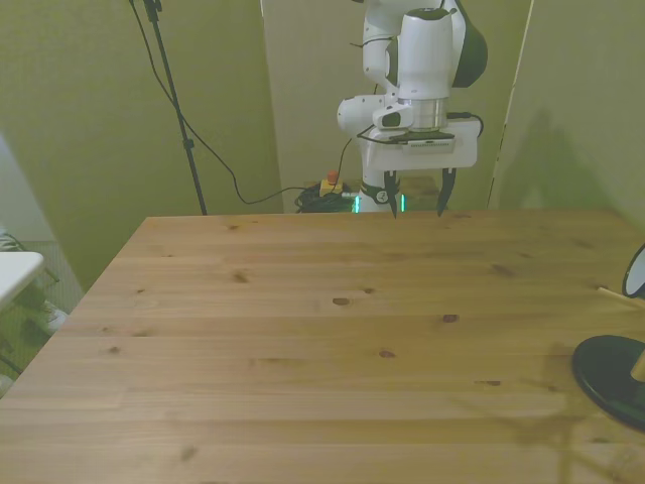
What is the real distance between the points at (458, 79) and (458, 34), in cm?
7.3
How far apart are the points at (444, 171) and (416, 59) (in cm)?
20.5
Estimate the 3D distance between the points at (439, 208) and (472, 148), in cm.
12.6
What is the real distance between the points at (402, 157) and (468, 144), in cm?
11.5
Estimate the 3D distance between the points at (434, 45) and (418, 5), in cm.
26.2
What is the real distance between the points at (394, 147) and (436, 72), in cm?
13.9
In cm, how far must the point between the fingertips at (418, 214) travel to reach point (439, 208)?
4.1
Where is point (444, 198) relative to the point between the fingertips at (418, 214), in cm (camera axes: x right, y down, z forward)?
4.3, -2.9, -2.8
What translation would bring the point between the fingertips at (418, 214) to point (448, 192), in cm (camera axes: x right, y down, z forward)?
4.9, -3.9, -3.4
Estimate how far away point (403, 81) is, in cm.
66.3
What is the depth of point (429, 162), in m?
0.72
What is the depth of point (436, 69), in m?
0.63
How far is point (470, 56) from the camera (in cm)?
69.5
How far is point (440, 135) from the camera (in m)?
0.70
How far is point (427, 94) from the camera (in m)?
0.65
